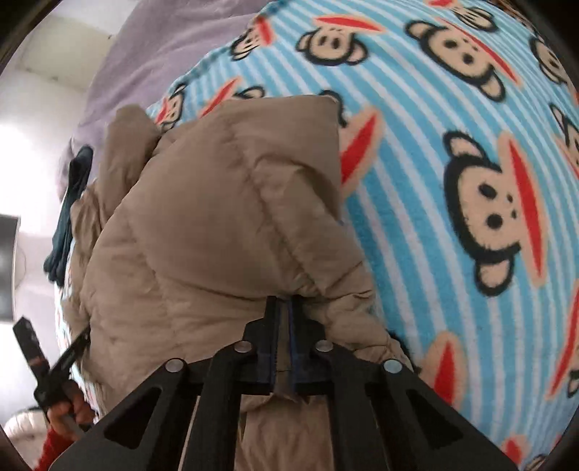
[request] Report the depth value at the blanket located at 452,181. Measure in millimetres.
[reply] Around 86 mm.
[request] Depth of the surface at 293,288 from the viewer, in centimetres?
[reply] 9.9 cm.
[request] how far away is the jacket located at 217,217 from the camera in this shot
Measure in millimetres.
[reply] Roughly 101 mm from the viewpoint.
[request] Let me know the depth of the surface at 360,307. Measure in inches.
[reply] Roughly 3.7 in from the viewpoint.
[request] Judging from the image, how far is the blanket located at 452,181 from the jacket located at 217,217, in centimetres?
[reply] ~12.1 cm
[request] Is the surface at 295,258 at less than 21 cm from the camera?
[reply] yes
